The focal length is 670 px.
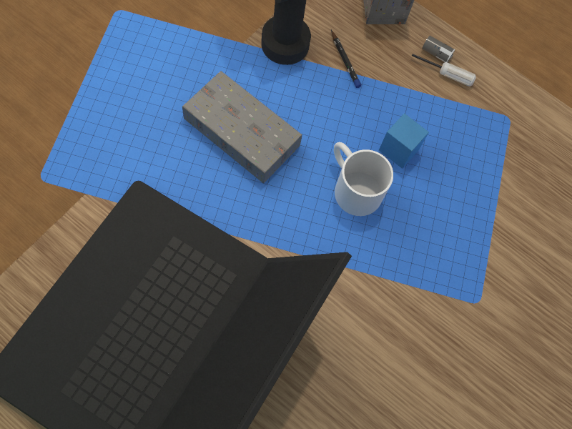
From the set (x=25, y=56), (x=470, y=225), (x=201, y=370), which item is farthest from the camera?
(x=25, y=56)

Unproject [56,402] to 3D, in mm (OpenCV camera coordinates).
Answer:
(-307, 251, 894)

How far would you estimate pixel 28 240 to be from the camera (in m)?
1.722

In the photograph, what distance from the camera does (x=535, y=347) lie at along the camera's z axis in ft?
3.224

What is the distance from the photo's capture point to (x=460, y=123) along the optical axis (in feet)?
3.644

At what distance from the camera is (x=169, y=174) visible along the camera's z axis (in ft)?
3.410

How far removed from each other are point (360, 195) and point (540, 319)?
330 mm

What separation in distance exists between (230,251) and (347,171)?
0.220 meters

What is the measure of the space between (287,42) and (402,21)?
0.725ft

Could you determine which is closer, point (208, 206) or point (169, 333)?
point (169, 333)

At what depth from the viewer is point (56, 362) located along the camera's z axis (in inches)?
35.94

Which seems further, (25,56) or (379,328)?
(25,56)

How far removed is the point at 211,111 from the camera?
104.0cm

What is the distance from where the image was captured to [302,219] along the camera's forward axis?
1.028 m

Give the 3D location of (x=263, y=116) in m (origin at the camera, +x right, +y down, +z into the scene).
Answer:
(-0.035, -0.152, 1.043)

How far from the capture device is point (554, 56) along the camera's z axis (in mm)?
2055

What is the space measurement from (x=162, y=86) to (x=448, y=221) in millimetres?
508
